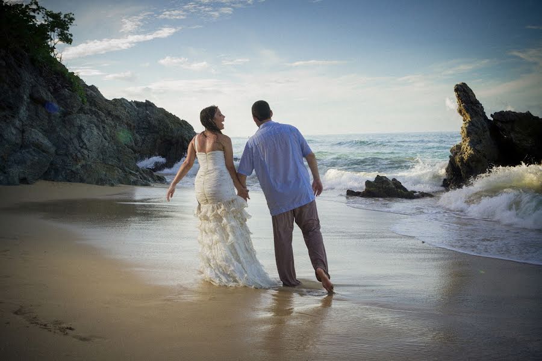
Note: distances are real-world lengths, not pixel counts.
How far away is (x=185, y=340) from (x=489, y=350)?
195cm

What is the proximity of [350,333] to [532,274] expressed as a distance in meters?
3.65

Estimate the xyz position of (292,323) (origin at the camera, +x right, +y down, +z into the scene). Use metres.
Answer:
(0.16, 1.06, 3.28)

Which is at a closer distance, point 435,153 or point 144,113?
point 144,113

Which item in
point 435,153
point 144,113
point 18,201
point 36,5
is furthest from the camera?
point 435,153

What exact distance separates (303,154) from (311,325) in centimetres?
207

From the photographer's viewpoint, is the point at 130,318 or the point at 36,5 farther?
the point at 36,5

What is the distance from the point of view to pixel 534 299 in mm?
4301

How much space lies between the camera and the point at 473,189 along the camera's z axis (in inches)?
555

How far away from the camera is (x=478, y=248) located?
24.1 ft

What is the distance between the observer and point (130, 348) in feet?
8.82

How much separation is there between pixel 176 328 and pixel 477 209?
10552 mm

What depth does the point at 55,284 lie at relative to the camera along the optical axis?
4.00m

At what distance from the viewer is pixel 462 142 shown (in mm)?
20047

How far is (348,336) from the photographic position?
3.05 metres

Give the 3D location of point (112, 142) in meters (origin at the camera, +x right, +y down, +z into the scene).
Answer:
(-5.93, -1.41, 16.50)

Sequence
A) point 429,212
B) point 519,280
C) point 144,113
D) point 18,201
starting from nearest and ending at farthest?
point 519,280 < point 18,201 < point 429,212 < point 144,113

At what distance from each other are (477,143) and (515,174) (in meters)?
4.69

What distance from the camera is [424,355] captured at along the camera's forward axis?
8.93 feet

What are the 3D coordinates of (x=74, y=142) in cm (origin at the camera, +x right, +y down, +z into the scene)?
(-668, -130, 1501)

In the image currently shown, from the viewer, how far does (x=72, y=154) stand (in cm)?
1477

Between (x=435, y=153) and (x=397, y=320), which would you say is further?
(x=435, y=153)

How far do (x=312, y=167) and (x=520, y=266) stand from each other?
11.3 ft
